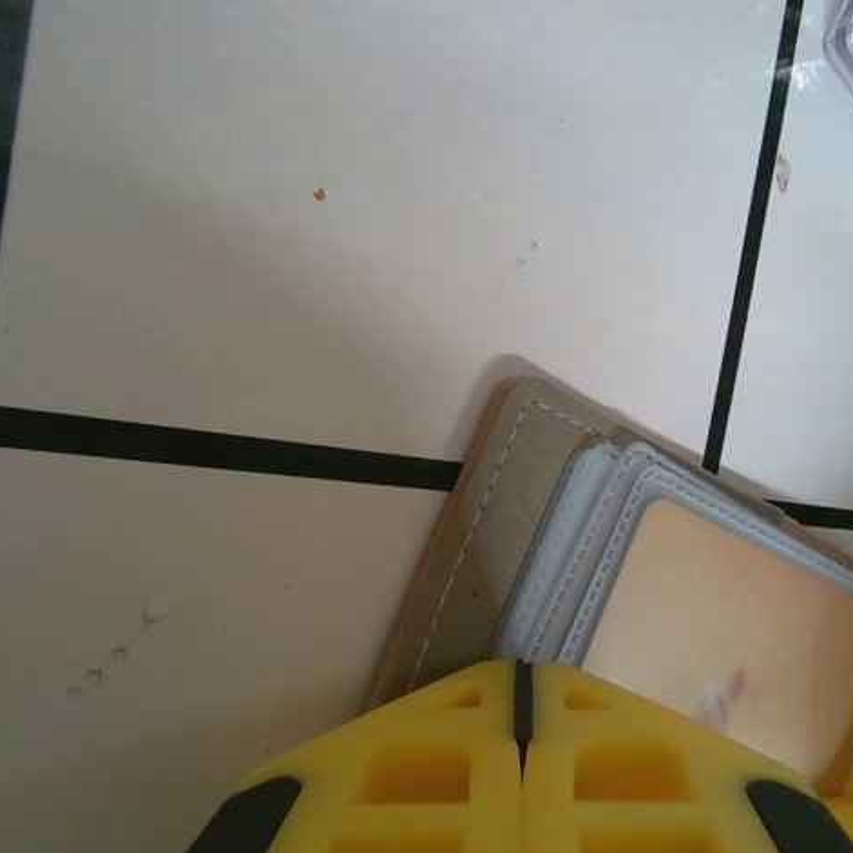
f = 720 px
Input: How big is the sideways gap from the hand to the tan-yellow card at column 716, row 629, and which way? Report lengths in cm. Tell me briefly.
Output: 3.0 cm to the right to line up with the tan-yellow card at column 716, row 629.
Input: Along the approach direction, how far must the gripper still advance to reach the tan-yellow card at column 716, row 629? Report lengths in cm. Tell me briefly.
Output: Approx. 1.8 cm.
